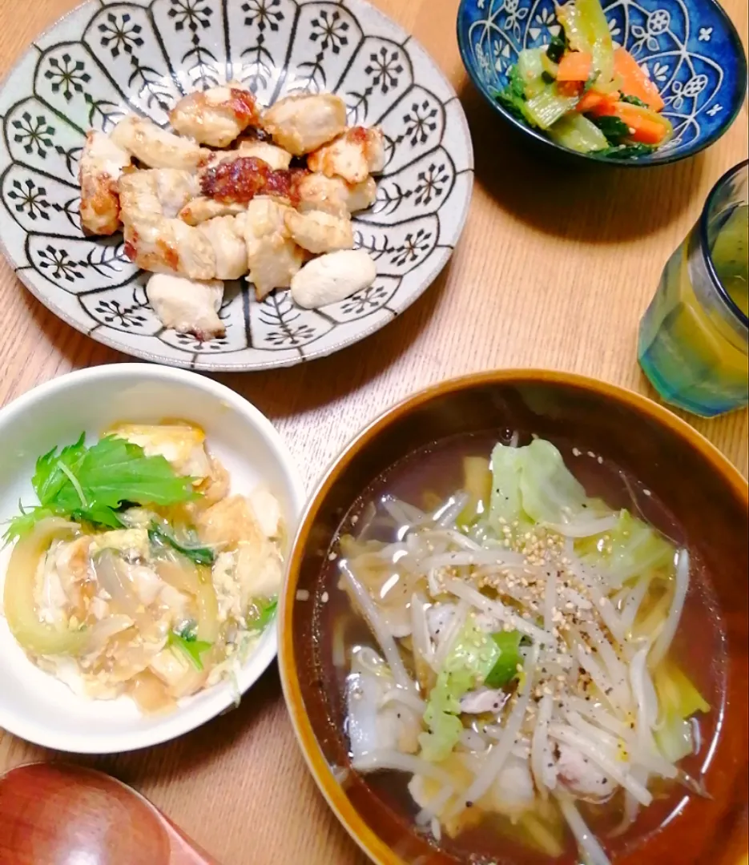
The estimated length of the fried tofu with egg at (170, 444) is four centimetres.
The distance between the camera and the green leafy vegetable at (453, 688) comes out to thirty-six centimetres.
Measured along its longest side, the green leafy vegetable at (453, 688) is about five centimetres.
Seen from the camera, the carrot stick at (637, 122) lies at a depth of forty-eight centimetres.
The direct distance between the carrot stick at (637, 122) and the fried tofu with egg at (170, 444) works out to twenty-four centimetres.
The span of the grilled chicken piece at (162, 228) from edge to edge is three centimetres.
